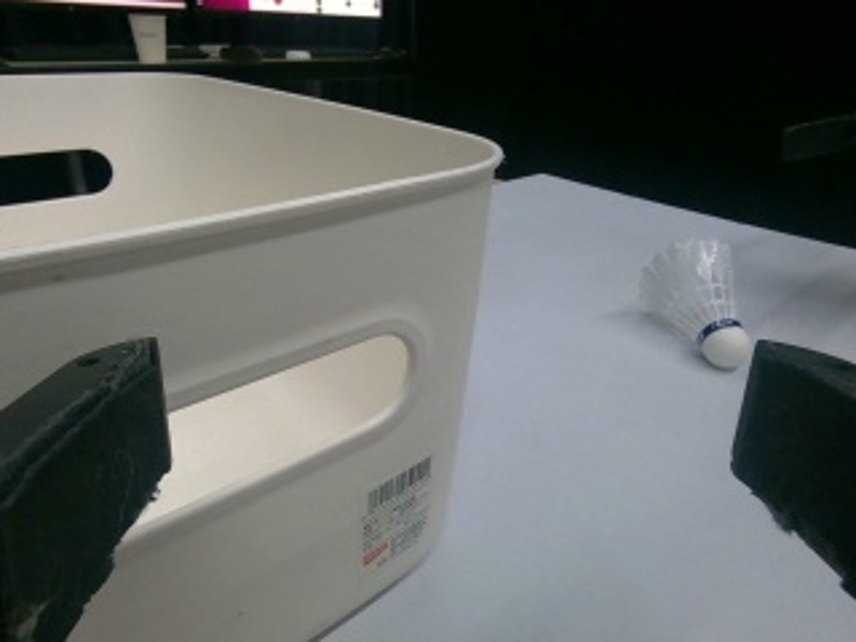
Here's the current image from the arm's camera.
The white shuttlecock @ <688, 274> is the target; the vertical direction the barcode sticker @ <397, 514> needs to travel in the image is up.
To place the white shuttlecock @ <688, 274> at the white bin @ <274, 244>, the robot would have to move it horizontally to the left in the image.
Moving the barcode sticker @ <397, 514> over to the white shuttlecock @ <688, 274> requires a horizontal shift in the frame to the right.
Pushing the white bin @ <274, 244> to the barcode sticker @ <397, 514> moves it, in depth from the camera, farther
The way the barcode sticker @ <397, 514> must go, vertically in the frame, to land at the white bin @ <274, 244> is up.
